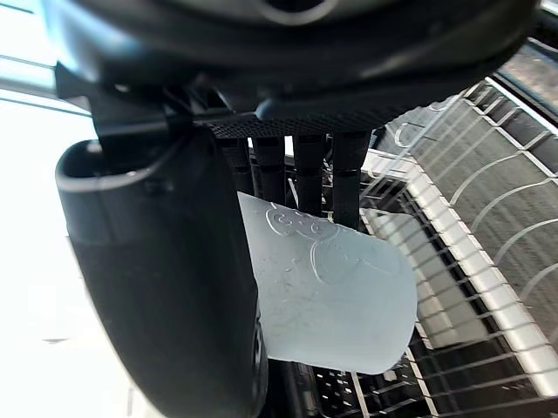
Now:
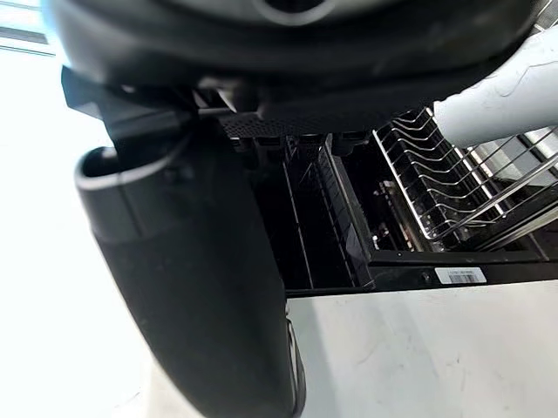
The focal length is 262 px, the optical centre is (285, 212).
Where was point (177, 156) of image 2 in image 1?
on the gripper
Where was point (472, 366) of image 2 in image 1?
out of view
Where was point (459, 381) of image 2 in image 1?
out of view
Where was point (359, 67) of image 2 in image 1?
on the gripper
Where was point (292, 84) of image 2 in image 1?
on the gripper
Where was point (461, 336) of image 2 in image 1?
out of view
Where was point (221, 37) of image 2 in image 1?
on the gripper
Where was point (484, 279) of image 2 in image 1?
out of view
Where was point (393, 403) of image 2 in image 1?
out of view
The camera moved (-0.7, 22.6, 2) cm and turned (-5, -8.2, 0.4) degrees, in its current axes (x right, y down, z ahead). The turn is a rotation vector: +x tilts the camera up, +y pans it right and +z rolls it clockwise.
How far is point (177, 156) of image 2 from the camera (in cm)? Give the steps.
In image 1: it moves with the camera, so can't triangulate
Depth ~ 4.6 cm
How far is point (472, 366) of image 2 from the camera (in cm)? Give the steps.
In image 1: out of view, so can't triangulate
Depth ~ 19.3 cm
